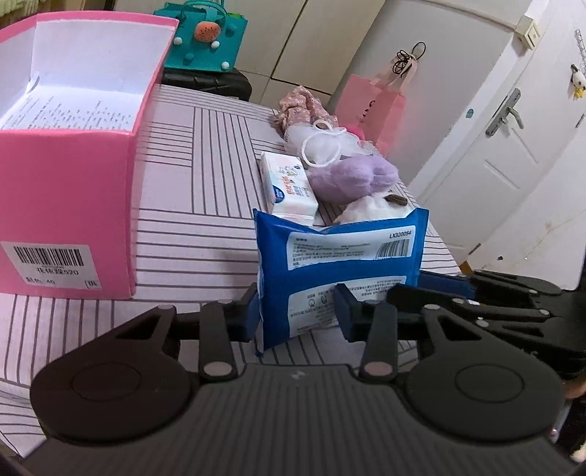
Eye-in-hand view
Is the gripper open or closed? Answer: The gripper is closed around a blue and white pack.
Checking: how far is the blue wipes pack seen at x=340, y=271 from my camera right now? Answer: 15.1 centimetres
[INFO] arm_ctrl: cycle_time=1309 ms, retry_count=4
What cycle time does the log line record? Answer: 1309 ms
From where this photo was taken, how far away is the big pink box seen at x=69, y=205? Answer: 7.2 centimetres
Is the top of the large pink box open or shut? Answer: It is open.
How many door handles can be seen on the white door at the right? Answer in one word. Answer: One
Find the depth of the spot seen at x=205, y=190. Answer: 22.6 centimetres
